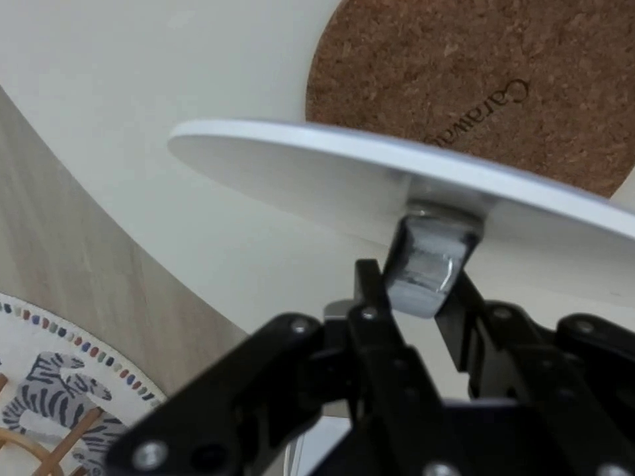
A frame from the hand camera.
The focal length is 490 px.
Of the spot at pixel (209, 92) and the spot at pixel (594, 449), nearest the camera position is the spot at pixel (594, 449).
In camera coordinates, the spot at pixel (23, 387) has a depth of 156.9 centimetres.
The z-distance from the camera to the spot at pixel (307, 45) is 26.3 centimetres.
